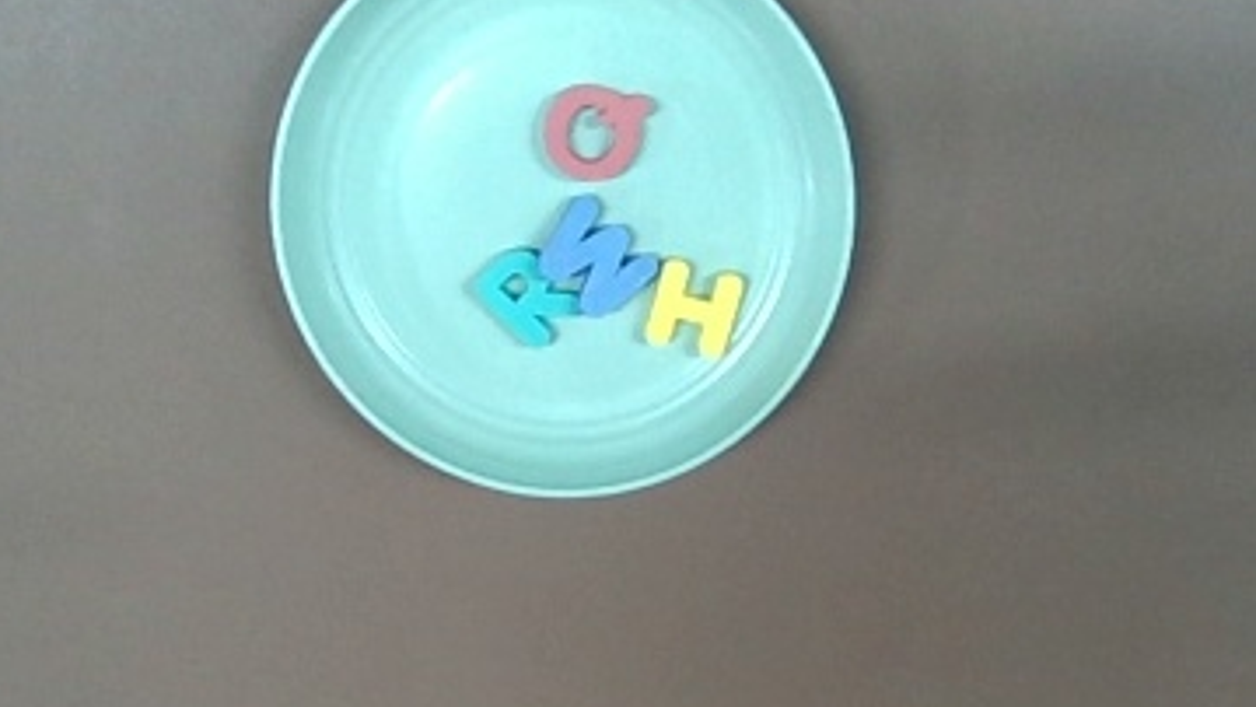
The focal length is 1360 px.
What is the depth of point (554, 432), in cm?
51.0
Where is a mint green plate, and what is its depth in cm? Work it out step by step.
Position in the image: (411, 180)
Opposite edges: (274, 201), (851, 201)
Apparent size = 851 - 274 = 577 px
Real size: about 19.8 cm
Distance from the camera = focal length * real size / apparent size = 1360 * 19.8 / 577 = 46.7 cm
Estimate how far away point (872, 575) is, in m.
0.547
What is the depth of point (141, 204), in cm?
48.1
